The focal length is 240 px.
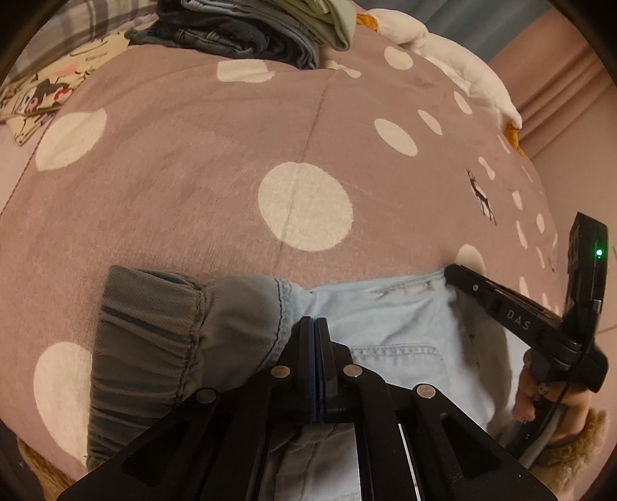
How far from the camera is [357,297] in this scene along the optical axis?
13.9cm

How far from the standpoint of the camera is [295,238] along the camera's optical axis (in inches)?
5.48

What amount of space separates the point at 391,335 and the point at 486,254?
0.709 ft

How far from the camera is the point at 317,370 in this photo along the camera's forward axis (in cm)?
8.4

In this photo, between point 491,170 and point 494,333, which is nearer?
point 494,333

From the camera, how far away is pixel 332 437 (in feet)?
0.300

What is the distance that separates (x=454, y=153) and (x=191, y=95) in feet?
1.373

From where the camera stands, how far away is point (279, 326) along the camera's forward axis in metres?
0.108

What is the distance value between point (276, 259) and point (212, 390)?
0.255 feet

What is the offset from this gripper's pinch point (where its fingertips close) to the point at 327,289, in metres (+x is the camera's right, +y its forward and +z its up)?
(0.011, 0.004, 0.020)

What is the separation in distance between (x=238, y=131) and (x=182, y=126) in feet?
0.142

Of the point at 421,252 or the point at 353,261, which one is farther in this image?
the point at 421,252

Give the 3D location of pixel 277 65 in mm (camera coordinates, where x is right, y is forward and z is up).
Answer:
(-36, 216, 246)

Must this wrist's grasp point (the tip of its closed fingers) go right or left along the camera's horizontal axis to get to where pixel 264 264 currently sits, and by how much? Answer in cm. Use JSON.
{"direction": "left", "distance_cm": 2.3}

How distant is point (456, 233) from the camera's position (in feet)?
0.732

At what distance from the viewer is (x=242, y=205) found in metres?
0.133

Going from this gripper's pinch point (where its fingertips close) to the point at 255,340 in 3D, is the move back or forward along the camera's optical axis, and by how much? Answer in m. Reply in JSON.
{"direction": "back", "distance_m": 0.029}

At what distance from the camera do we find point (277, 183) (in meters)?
0.149

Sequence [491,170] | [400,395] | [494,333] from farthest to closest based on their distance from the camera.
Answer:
[491,170] → [494,333] → [400,395]

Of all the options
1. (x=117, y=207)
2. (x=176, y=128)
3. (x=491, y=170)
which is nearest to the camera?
(x=117, y=207)

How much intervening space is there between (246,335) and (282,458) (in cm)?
6.5

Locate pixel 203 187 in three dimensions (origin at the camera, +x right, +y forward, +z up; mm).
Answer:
(-62, 127, 46)

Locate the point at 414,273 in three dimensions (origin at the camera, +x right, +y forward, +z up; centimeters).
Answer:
(8.2, 17.0, -0.7)

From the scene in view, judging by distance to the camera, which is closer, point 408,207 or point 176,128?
point 176,128

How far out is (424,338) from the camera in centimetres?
14.3

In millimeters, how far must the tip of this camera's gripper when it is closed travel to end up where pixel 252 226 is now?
64

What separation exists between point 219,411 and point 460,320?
19.3 centimetres
